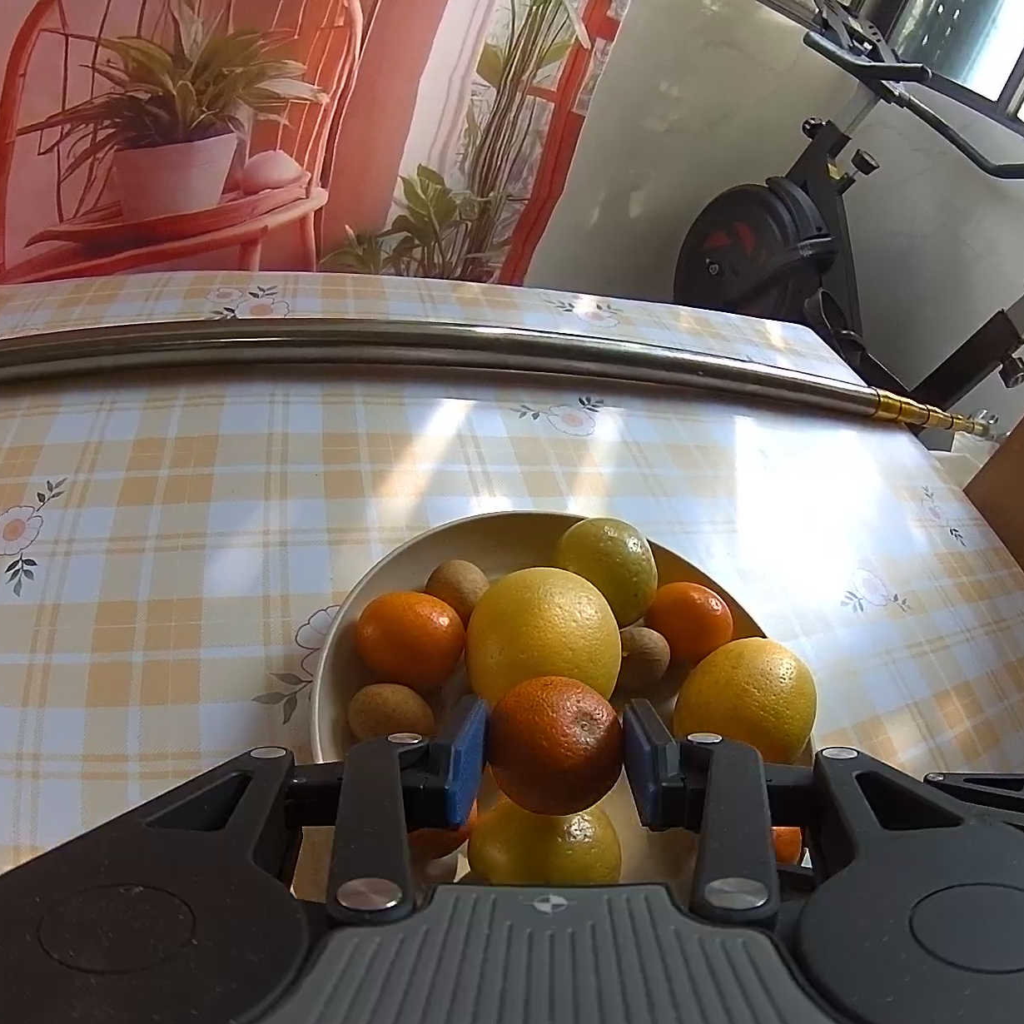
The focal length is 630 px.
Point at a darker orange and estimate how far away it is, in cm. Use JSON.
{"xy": [555, 744], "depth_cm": 13.1}
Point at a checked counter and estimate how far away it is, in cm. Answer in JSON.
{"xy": [147, 516], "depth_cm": 24.1}
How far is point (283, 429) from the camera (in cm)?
30.1
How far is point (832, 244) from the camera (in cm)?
100.6
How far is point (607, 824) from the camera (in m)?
0.180
